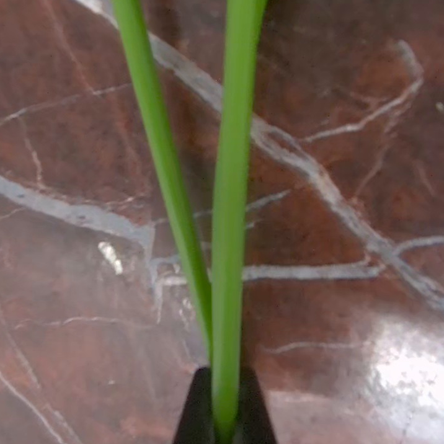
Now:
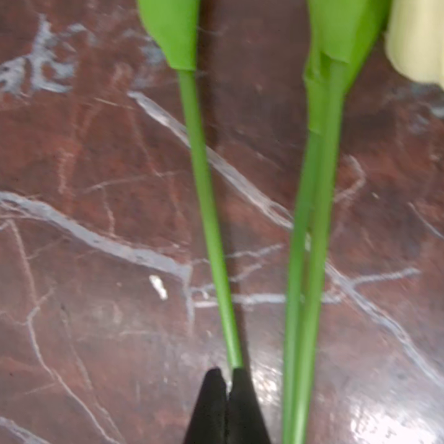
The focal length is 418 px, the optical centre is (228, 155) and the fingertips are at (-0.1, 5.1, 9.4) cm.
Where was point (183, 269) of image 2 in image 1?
[142, 232]
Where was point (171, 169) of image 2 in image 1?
[112, 82]
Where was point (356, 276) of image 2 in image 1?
[404, 238]
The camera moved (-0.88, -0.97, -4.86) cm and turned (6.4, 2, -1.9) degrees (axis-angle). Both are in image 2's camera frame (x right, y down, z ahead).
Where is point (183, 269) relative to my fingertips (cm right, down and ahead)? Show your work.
Same point in image 1: (142, 232)
Lens distortion: small
Corrected for the turn = (142, 232) rotated by (-6.4, -2, 1.9) degrees = (121, 279)
Parallax in x = 121 − 183 = -62 px
Pixels from centre = 121 − 228 = -107 px
Depth = (focal length × move right − pixels from centre × move ahead) ÷ parallax = (418 × (-0.88) − (-107) × (-4.86)) ÷ (-62) = (-367.84 − 520.02) ÷ (-62) = -887.86 ÷ (-62) = 14.3 cm
Right of the camera ≈ -1.6 cm
Down from the camera ≈ 3.6 cm
From the fingertips = (right, down, depth) − fingertips = (-1.6, 3.6, 14.3) − (-0.1, 5.1, 9.4) = (-1.5, -1.5, 4.9) cm
Between the fingers? no
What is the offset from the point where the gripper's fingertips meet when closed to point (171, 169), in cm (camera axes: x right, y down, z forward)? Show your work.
Same point in image 1: (112, 82)
Lens distortion: small
Corrected for the turn = (112, 82) rotated by (-6.4, -2, 1.9) degrees = (100, 125)
Parallax in x = 100 − 171 = -71 px
Pixels from centre = 100 − 228 = -128 px
Depth = (focal length × move right − pixels from centre × move ahead) ÷ parallax = (418 × (-0.88) − (-128) × (-4.86)) ÷ (-71) = (-367.84 − 622.08) ÷ (-71) = -989.92 ÷ (-71) = 13.9 cm
Right of the camera = (x − centre x) × depth ÷ focal length = (171 − 228) × 13.9 ÷ 418 = -1.9 cm
Down from the camera = (y − centre y) × depth ÷ focal length = (169 − 155) × 13.9 ÷ 418 = 0.5 cm
From the fingertips = (right, down, depth) − fingertips = (-1.9, 0.5, 13.9) − (-0.1, 5.1, 9.4) = (-1.8, -4.6, 4.5) cm
Between the fingers? no
